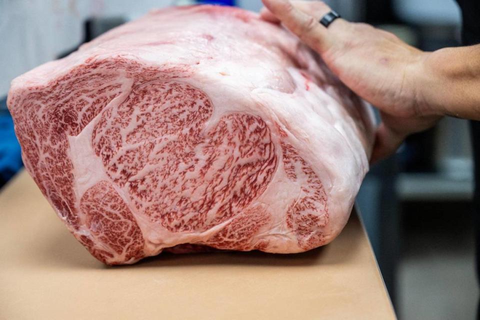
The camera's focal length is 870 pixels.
the raw beef cut near x=193, y=138 camera depth ... 28.6 inches
